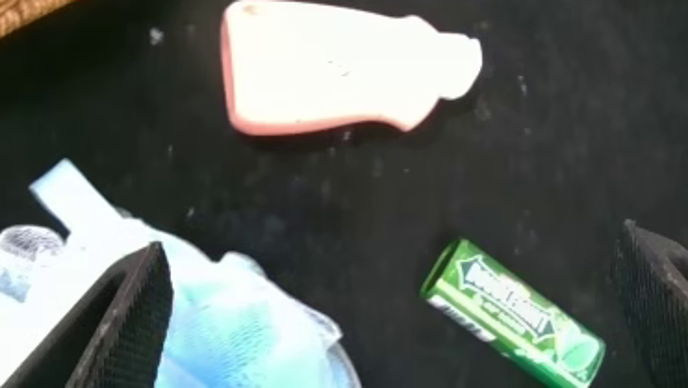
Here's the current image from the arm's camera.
> Moving the green gum pack which way, right or left, would make it more off-centre in the picture?
right
> Taking x as the pixel column, increasing rightward, which object would argmin over x return: the pink bottle at [327, 65] or the green gum pack?
the pink bottle
